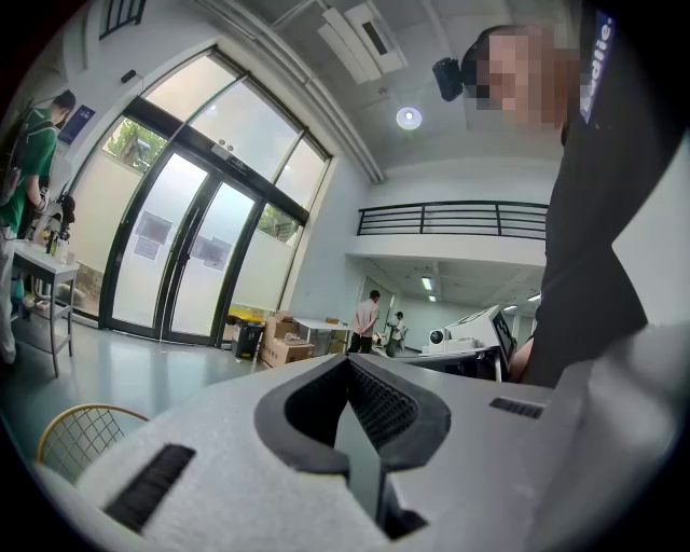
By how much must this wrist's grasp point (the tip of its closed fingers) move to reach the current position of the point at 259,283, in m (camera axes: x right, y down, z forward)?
(-1.415, 0.085, 2.364)

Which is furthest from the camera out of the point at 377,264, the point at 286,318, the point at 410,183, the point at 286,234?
the point at 377,264

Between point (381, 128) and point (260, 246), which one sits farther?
point (381, 128)

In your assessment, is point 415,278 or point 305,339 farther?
point 415,278

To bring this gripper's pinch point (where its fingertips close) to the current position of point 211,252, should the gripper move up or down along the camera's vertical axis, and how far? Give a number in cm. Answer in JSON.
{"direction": "up", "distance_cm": 35.1}

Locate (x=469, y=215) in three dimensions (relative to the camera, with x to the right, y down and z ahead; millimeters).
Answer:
(2385, -1150, 2600)

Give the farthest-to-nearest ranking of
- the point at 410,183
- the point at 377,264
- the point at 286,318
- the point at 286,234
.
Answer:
the point at 377,264, the point at 410,183, the point at 286,234, the point at 286,318

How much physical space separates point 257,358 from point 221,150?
119.77 inches

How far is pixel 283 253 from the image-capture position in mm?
2799

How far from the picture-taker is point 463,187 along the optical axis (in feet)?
9.19

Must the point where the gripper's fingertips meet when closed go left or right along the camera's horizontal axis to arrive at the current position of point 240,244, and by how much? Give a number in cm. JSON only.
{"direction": "left", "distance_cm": 156.1}

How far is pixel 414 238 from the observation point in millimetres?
2915

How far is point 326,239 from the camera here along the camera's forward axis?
126.30 inches

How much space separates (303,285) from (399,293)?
491.4cm

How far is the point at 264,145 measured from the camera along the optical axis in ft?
7.26

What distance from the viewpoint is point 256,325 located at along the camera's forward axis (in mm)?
2098

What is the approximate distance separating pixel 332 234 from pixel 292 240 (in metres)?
0.84

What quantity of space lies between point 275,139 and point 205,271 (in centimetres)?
257.7

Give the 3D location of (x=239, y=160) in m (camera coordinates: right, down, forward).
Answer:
(-1.571, -1.704, 1.872)

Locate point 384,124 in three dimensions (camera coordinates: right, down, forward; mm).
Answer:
(904, -3521, 2961)

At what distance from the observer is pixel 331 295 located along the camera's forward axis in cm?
344.4

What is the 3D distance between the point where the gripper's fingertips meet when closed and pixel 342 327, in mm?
2913

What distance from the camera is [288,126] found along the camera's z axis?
2496 millimetres

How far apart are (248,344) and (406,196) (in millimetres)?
4238

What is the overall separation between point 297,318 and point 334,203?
2434mm

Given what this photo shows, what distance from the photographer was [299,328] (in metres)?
2.42

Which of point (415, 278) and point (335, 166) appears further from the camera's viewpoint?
point (415, 278)
